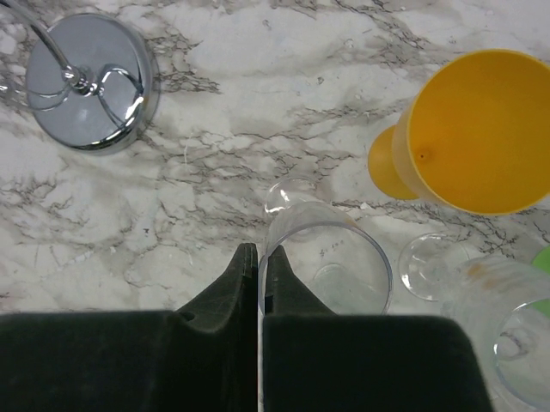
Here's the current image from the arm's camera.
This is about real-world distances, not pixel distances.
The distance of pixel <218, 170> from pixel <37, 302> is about 27 centimeters.
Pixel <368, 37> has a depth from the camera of 33 centimeters.
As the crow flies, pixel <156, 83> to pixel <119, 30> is 6 centimeters.
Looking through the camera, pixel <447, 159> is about 26 centimeters away.
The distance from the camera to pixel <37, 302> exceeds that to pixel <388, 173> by 6 centimeters.
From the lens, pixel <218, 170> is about 36 centimeters away.
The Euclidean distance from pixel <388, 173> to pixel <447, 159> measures 8 centimeters.
